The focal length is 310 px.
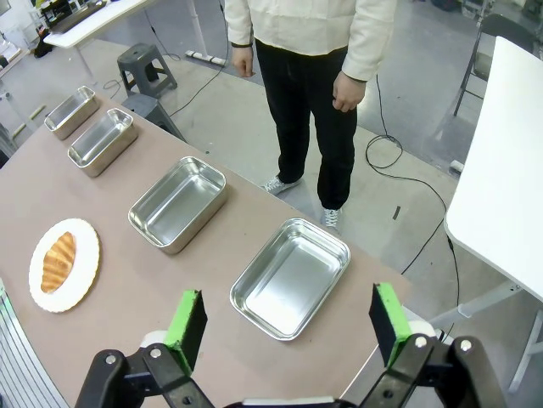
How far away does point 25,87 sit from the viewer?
9.377 ft

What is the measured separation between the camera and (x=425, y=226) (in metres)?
1.50

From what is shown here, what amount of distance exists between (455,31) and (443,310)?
3027 millimetres

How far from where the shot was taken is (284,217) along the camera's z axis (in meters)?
0.58

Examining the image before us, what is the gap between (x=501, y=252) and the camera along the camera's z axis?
497mm

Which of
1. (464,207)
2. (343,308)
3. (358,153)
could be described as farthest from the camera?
(358,153)

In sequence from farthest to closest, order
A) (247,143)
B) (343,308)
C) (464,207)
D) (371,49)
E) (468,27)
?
(468,27)
(247,143)
(371,49)
(464,207)
(343,308)

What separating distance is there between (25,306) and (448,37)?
3.71m

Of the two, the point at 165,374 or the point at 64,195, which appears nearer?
the point at 165,374

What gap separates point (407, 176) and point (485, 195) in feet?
3.78

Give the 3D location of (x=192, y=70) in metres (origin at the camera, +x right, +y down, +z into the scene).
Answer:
(-0.706, -1.237, 2.452)

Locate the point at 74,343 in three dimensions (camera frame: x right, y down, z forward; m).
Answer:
(-0.394, 0.266, 0.479)

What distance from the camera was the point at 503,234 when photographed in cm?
51.6

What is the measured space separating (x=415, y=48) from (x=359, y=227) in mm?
1991

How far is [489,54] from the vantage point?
2.32m

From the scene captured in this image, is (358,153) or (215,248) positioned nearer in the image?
(215,248)

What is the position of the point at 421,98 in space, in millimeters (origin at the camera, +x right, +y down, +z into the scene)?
(1112, -834, 1991)

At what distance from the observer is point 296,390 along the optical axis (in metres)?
0.42

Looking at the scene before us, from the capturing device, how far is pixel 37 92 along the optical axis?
105.99 inches

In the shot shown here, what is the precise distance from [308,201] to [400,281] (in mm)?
1199

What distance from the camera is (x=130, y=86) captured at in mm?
2275

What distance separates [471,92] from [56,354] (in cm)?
285.8

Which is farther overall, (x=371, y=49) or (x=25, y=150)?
(x=25, y=150)
